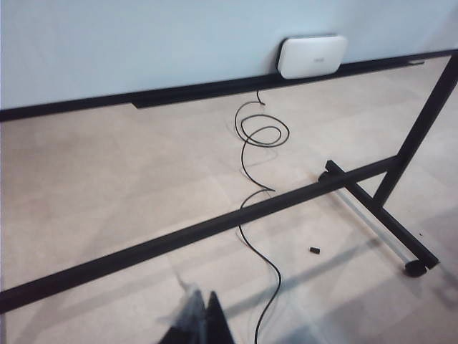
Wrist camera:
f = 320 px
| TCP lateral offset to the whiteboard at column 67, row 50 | 193 millimeters to the left |
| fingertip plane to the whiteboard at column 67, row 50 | 343 millimeters |
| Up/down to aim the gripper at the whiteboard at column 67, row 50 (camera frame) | Up |
